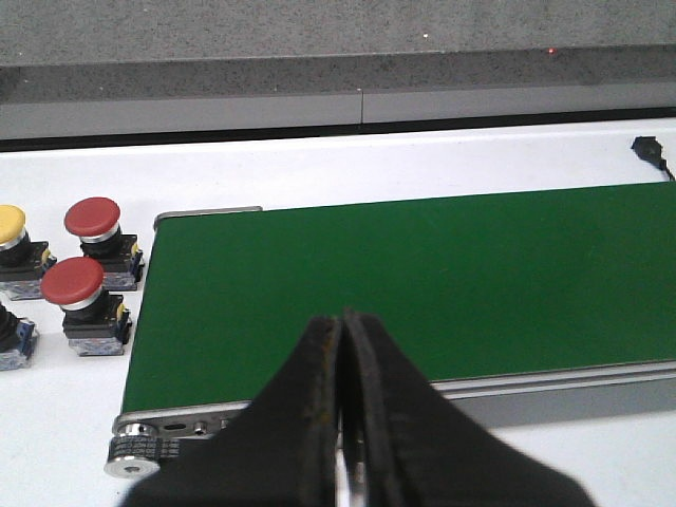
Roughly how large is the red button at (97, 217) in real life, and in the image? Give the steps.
Real span ≈ 3.6 cm
Opposite edges: (66, 217), (118, 217)
Span in pixels = 118 − 66 = 52 px
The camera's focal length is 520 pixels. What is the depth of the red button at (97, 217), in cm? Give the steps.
Depth = focal length × real span ÷ span in pixels = 520 × 3.6 ÷ 52 = 36.0 cm
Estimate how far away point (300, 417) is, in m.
0.07
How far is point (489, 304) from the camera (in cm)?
32.9
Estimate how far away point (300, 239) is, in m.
0.37
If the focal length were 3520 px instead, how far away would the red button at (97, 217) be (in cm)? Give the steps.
Depth = focal length × real span ÷ span in pixels = 3520 × 3.6 ÷ 52 = 243.7 cm
